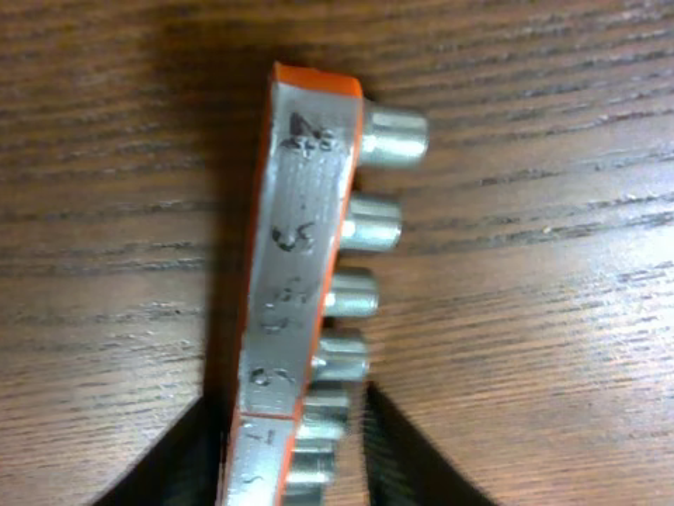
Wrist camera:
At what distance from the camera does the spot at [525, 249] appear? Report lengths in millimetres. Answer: 83
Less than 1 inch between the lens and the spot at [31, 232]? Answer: no
